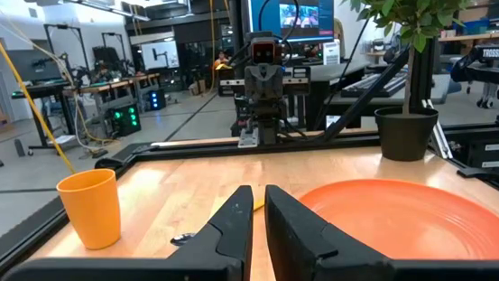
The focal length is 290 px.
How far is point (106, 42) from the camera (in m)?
5.688
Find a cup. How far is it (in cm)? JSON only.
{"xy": [96, 201], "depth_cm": 40.7}
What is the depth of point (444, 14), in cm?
51.0
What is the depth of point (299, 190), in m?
0.553
